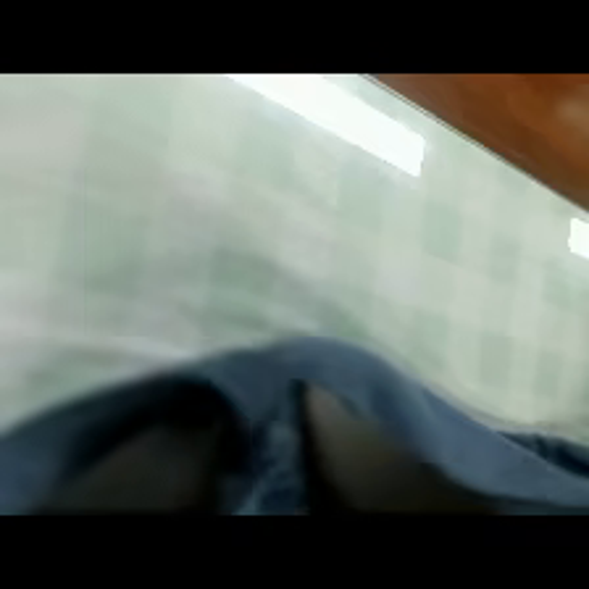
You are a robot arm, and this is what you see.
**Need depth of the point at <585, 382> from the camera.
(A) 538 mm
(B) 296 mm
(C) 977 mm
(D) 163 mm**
(A) 538 mm

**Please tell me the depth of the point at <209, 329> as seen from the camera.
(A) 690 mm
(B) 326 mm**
(B) 326 mm

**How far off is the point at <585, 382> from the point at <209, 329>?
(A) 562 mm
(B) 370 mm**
(B) 370 mm

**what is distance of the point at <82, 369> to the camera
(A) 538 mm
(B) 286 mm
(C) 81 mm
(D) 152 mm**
(B) 286 mm

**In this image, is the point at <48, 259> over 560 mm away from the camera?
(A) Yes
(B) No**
(B) No

